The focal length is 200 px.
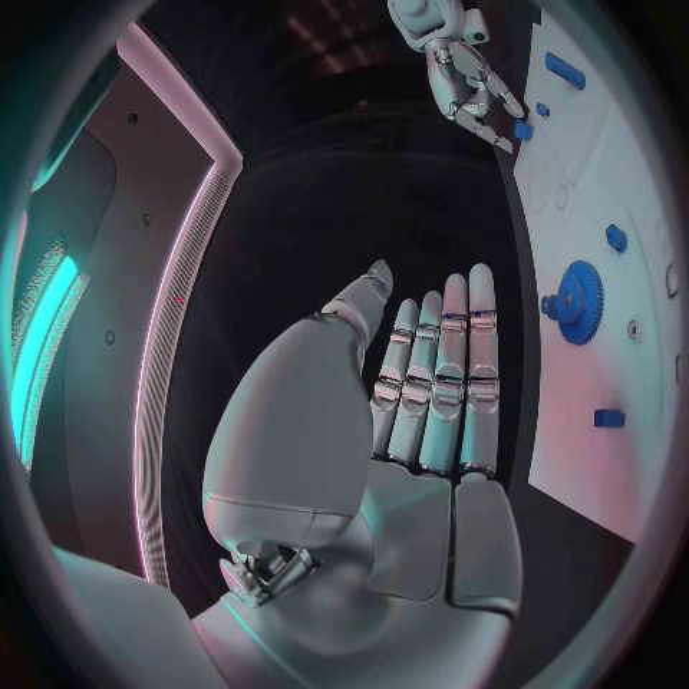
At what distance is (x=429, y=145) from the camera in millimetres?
536

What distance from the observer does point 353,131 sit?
0.691 meters

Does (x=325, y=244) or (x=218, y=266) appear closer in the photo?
(x=325, y=244)

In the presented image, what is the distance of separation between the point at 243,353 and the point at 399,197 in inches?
25.83

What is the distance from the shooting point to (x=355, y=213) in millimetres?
571

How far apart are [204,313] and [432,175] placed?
1043 mm

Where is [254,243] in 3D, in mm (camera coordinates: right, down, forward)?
(-393, -347, 735)

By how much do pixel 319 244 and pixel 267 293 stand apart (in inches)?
8.72

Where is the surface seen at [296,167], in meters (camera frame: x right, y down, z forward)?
(-0.243, -0.676, 0.765)

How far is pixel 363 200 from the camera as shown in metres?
0.571

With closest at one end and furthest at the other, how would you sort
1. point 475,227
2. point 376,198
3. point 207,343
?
point 475,227 → point 376,198 → point 207,343

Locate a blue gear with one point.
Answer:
(579, 302)

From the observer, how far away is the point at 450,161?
1.626 ft

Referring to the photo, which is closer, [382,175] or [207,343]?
[382,175]

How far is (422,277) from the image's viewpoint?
1.480ft

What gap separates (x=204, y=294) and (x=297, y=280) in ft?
2.009

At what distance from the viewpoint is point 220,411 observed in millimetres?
629

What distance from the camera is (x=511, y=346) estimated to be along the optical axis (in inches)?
17.10
